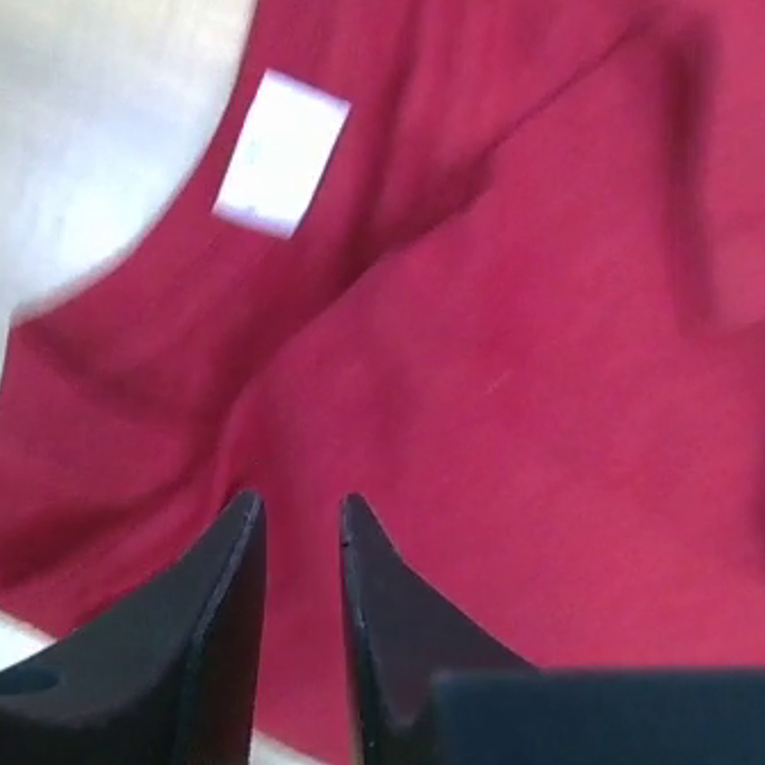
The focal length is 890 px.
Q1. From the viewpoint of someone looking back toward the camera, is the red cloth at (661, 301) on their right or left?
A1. left

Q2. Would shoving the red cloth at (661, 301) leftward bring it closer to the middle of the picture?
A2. yes

